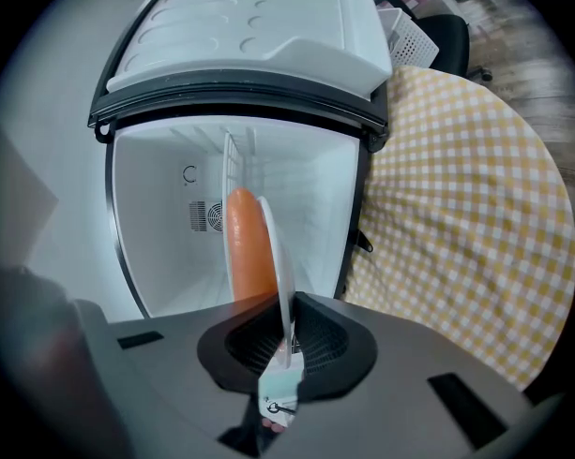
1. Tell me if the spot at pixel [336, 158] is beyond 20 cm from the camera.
yes
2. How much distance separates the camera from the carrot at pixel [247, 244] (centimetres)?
11.0 cm
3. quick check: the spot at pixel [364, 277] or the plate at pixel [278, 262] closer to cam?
the plate at pixel [278, 262]
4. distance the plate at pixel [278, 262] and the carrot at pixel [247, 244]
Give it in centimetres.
3.0 cm
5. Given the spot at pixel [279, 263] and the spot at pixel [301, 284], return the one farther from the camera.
the spot at pixel [301, 284]
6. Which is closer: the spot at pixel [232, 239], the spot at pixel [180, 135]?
the spot at pixel [232, 239]
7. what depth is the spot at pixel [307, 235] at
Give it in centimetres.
40.3 cm
